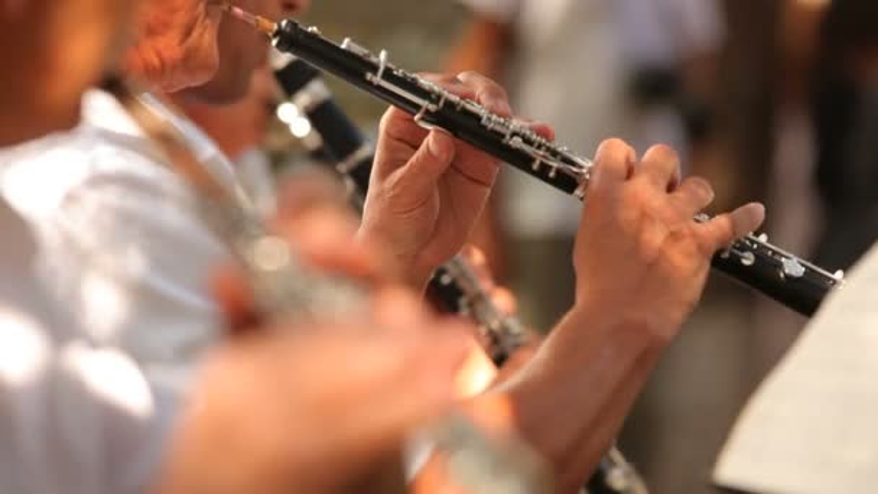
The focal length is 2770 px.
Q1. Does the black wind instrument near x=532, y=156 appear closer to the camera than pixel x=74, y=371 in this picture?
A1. no

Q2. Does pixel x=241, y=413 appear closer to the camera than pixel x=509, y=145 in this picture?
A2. yes

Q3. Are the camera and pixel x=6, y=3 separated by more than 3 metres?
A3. no

